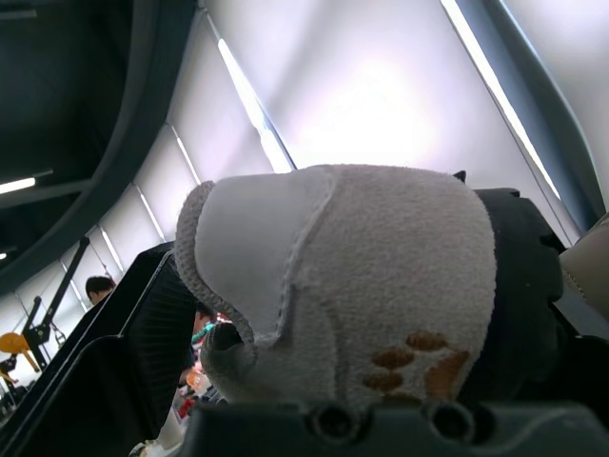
Query: Depth of pixel (170, 400) from the viewer? Use cm.
Result: ~7.7 cm
Query: What's the range from the camera to pixel (247, 292)? Use cm.
Result: ~6.5 cm
Query: how far away is pixel (247, 292) from pixel (170, 400)
Use cm.
Result: ~3.2 cm
Query: From where this photo was taken, how far away is pixel (309, 343)? Use cm.
Result: ~6.1 cm
Query: Taking 3 cm as the threshold, is pixel (162, 364) beyond it from the camera? Reply YES or NO.
Result: YES
Query: How far from the camera would you say pixel (110, 317) is? Use cm.
Result: ~6.7 cm
Query: What's the z-distance of pixel (447, 216) from the camera? Use cm.
Result: ~6.3 cm
